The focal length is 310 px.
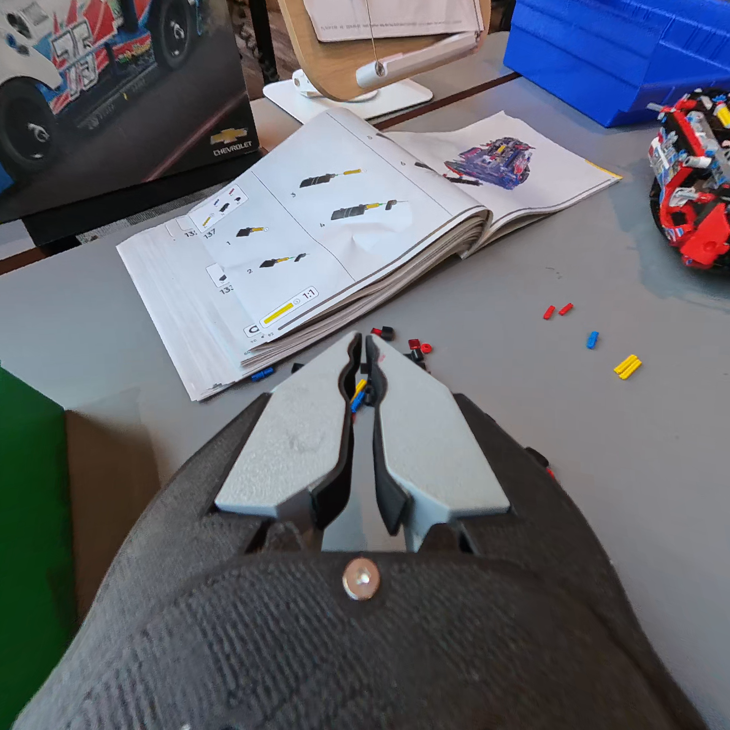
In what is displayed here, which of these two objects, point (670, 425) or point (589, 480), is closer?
point (589, 480)

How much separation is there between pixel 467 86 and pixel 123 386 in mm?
651

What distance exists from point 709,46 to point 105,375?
874 millimetres

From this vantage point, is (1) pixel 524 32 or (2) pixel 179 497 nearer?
(2) pixel 179 497

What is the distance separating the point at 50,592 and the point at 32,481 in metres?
0.052

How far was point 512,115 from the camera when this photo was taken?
45.5 centimetres

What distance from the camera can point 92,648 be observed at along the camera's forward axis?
4.5 centimetres

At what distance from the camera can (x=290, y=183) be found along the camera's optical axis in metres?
0.282

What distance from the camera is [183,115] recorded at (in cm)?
31.2

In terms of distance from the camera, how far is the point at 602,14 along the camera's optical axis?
39.9 cm

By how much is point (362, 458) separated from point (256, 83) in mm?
2425

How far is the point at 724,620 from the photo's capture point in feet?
0.518

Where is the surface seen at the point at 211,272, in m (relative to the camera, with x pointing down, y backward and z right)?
(-0.079, -0.262, -0.131)

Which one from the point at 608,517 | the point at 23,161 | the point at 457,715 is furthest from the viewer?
the point at 23,161

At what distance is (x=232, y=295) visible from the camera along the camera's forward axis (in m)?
0.245

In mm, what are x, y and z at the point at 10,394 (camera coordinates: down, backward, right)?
(15, -159, -184)

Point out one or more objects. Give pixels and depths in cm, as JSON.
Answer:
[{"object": "open instruction booklet", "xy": [316, 237], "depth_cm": 25.7}, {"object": "blue pin", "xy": [592, 340], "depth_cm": 24.2}, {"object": "grey table", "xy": [541, 401], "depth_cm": 21.9}]

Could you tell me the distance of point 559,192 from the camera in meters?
0.351
